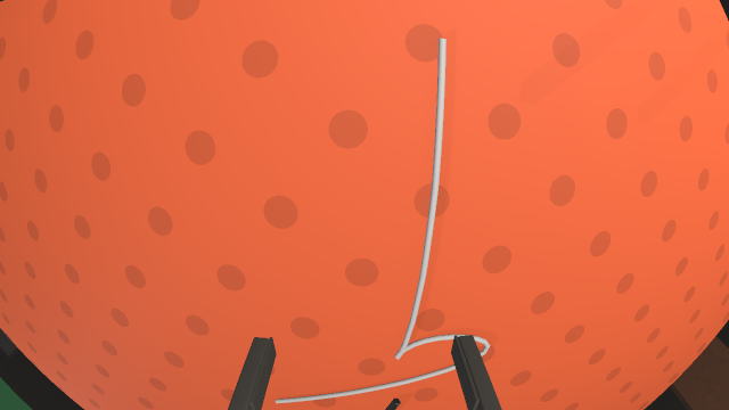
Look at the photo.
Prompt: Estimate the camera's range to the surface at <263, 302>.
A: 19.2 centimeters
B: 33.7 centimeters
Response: A

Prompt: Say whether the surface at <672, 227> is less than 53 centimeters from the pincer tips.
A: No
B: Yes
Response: B

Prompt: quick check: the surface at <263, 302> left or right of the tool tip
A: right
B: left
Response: B

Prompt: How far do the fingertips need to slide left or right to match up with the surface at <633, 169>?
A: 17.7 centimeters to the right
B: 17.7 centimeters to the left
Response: A

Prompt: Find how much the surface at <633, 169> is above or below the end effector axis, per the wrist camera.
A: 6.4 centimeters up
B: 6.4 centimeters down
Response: A

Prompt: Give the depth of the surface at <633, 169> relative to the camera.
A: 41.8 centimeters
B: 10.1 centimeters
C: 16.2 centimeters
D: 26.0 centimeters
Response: C

